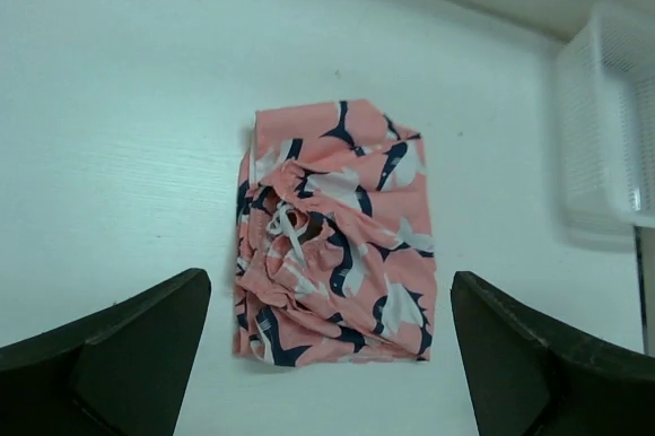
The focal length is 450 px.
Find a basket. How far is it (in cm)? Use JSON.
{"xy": [629, 124], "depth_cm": 83.2}
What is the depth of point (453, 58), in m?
0.677
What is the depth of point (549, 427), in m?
0.079
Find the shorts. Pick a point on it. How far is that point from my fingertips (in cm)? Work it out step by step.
Where the fingertips would meet: at (330, 274), depth ≈ 14.9 cm
Shorts: at (330, 259), depth ≈ 50.1 cm
Ahead = object depth − fingertip depth = 50.1 − 14.9 = 35.2 cm
Right of the fingertips ≈ -1.3 cm
Down from the fingertips ≈ 2.2 cm
Straight-line distance = √(ahead² + right² + down²) = √(35.2² + (-1.3)² + 2.2²) = 35.3 cm
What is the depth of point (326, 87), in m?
0.575
